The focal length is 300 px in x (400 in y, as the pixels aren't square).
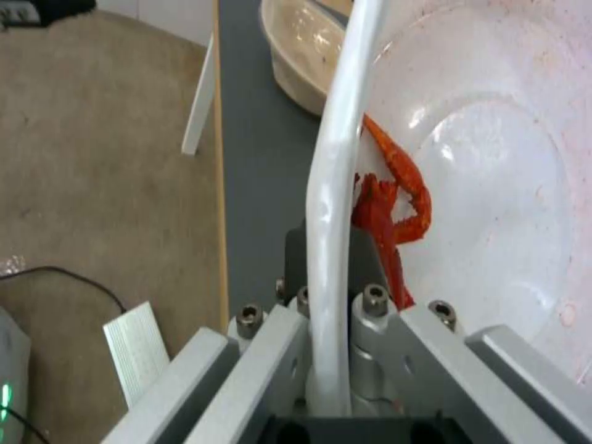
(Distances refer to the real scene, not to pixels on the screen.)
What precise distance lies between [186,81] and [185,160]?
0.32 metres

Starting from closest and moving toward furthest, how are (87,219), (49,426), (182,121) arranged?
(49,426) < (87,219) < (182,121)

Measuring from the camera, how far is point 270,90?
50.8cm

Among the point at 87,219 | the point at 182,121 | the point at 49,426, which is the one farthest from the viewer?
the point at 182,121

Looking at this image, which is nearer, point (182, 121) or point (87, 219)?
point (87, 219)

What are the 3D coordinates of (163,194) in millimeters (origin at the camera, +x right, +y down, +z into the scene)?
(-496, -76, 1111)

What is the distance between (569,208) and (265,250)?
12.27 inches

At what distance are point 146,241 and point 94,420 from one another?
422mm

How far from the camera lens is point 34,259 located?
2.915ft

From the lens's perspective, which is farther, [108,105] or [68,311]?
[108,105]

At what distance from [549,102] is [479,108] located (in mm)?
36

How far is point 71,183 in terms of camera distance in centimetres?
99.6

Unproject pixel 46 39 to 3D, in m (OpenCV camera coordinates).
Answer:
(-0.948, -0.520, 1.129)

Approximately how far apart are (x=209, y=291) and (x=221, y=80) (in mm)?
718

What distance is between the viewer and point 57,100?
1.07 metres

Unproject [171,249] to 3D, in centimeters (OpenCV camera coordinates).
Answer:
(-44.2, 7.4, 106.0)

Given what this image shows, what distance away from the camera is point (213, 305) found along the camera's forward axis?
1055mm

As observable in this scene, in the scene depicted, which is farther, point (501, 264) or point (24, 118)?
point (24, 118)

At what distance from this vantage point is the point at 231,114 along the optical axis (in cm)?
46.2

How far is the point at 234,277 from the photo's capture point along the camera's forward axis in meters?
0.38

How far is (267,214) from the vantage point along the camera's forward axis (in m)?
0.43

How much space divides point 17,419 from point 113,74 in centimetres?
93.4

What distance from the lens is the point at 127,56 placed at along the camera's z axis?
4.069 ft
